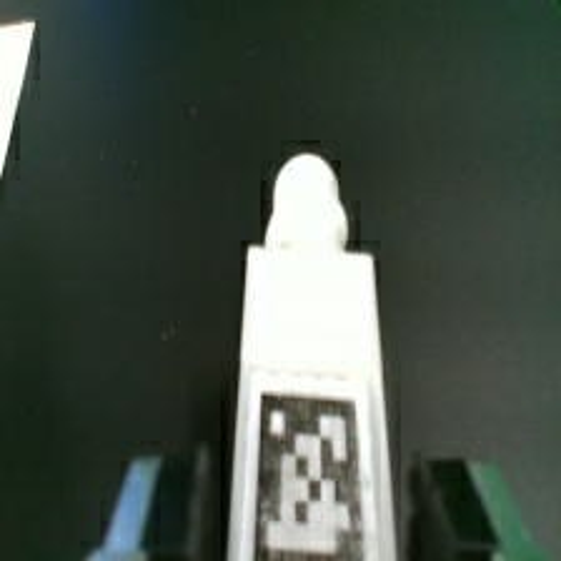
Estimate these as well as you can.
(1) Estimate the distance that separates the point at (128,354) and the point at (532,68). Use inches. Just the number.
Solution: 7.0
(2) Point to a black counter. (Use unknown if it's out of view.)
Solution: (126,276)
